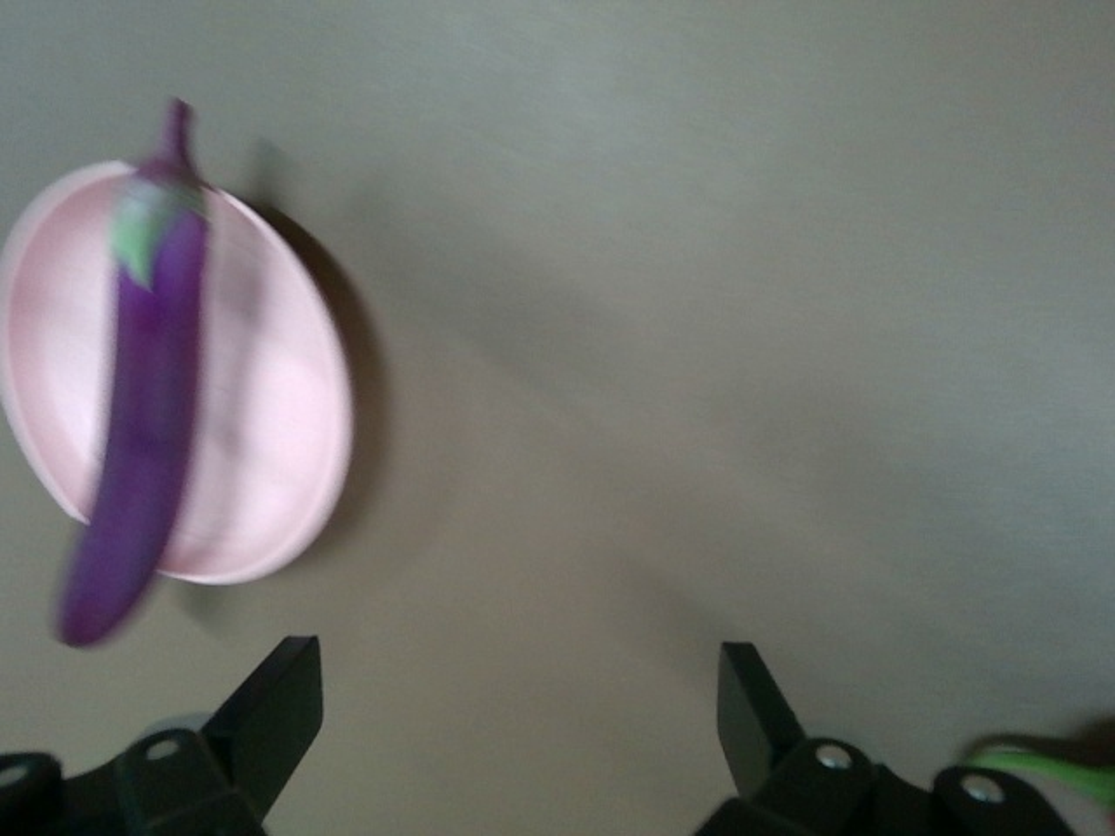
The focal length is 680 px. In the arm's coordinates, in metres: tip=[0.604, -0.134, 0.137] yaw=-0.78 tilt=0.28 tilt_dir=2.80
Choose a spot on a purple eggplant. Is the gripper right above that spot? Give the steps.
Purple eggplant: at (161, 227)
Spot straight below the gripper: (619, 505)
Error right in the picture ≈ -0.152 m
Error up in the picture ≈ 0.118 m
Picture right, in the arm's axes = (cos(yaw), sin(yaw)) = (cos(-0.78), sin(-0.78)) = (0.711, -0.703)
Picture up, in the arm's axes = (-sin(yaw), cos(yaw)) = (0.703, 0.711)
Move = error right × picture right + error up × picture up = -0.152 × (0.711, -0.703) + 0.118 × (0.703, 0.711) = (-0.025, 0.191) m
New position = tip + move = (0.604, -0.134) + (-0.025, 0.191) = (0.579, 0.057) m
Distance to move = √((-0.025)² + 0.191²) = 0.193 m
Lined up (within 0.02 m)? 0.193 ≥ 0.02, so no
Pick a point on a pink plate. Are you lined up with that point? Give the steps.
Pink plate: at (272, 448)
Spot straight below the gripper: (619, 505)
Error right in the picture ≈ -0.165 m
Error up in the picture ≈ 0.021 m
Picture right, in the arm's axes = (cos(yaw), sin(yaw)) = (cos(-0.78), sin(-0.78)) = (0.711, -0.703)
Picture up, in the arm's axes = (-sin(yaw), cos(yaw)) = (0.703, 0.711)
Move = error right × picture right + error up × picture up = -0.165 × (0.711, -0.703) + 0.021 × (0.703, 0.711) = (-0.103, 0.131) m
New position = tip + move = (0.604, -0.134) + (-0.103, 0.131) = (0.501, -0.003) m
Distance to move = √((-0.103)² + 0.131²) = 0.167 m
Lined up (within 0.02 m)? 0.167 ≥ 0.02, so no
